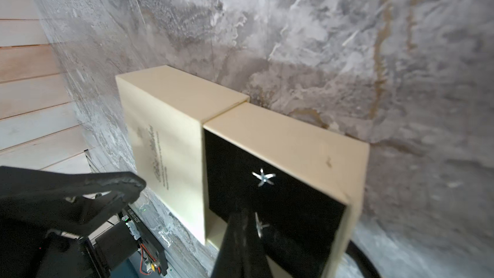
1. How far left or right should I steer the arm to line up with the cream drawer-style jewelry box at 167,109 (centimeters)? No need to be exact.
left 4
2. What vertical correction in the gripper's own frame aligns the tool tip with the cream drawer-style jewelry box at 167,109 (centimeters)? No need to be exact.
up 5
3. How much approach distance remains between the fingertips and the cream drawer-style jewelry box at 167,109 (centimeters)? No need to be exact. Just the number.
2
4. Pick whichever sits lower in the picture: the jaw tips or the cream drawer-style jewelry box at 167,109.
the jaw tips
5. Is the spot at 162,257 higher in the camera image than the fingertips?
no
